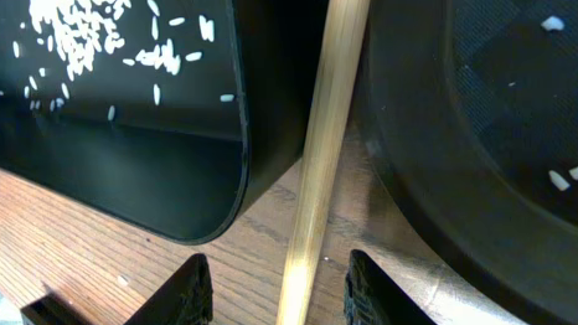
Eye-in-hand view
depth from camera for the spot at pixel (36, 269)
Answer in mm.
289 millimetres
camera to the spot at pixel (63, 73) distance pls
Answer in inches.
7 inches
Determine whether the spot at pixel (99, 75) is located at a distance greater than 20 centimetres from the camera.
no
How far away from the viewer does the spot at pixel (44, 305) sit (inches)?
11 inches
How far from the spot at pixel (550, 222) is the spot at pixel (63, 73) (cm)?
18 centimetres
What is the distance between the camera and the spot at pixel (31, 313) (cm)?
27 centimetres
